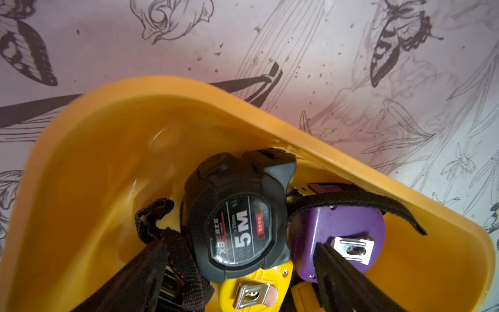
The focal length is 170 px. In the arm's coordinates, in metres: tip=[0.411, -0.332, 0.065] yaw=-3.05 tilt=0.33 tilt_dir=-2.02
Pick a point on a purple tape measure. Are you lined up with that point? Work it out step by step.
Purple tape measure: pixel (347, 226)
Spot straight below the gripper: (242, 251)
Error right in the picture ≈ 0.074 m
Error up in the picture ≈ -0.002 m
Picture right, in the arm's axes = (cos(yaw), sin(yaw)) = (cos(-3.05), sin(-3.05)) = (-0.996, -0.091)
Picture up, in the arm's axes = (-sin(yaw), cos(yaw)) = (0.091, -0.996)
Move = error right × picture right + error up × picture up = 0.074 × (-0.996, -0.091) + (-0.002) × (0.091, -0.996) = (-0.074, -0.005) m
New position = tip + move = (0.411, -0.332) + (-0.074, -0.005) = (0.337, -0.337) m
Length of the move = √((-0.074)² + (-0.005)²) = 0.074 m
Lined up (within 0.02 m)? 0.074 ≥ 0.02, so no
